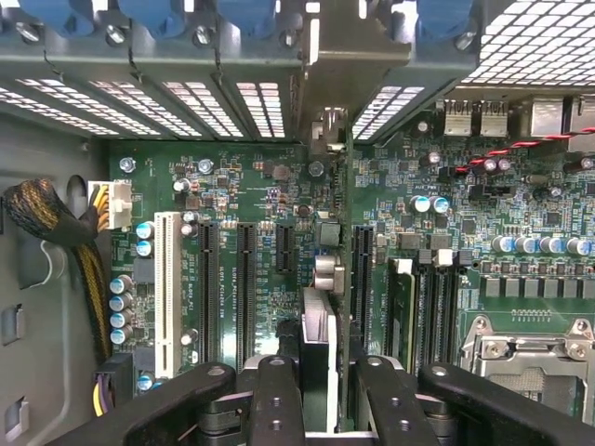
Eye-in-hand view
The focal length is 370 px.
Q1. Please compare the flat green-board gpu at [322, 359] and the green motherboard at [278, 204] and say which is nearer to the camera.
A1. flat green-board gpu

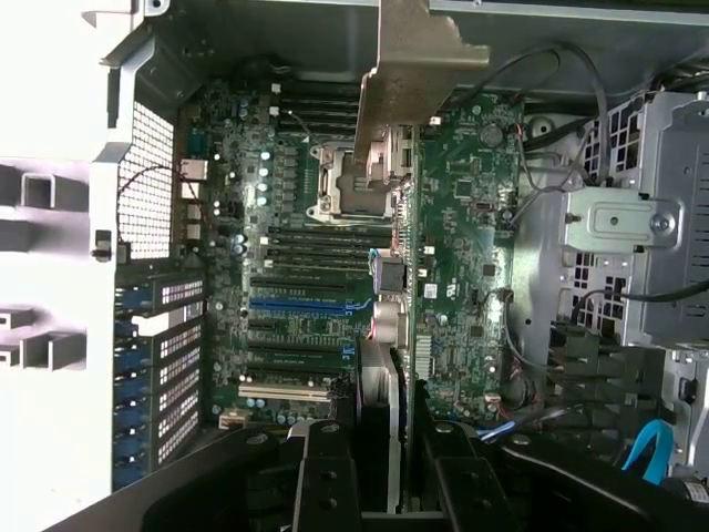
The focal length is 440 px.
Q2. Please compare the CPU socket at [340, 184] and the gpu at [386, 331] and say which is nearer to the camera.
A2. gpu

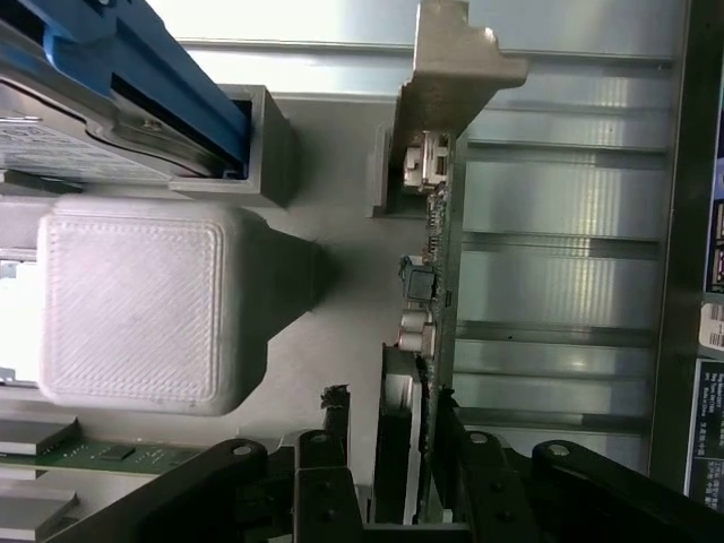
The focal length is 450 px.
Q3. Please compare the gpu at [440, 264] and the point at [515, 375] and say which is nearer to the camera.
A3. gpu at [440, 264]

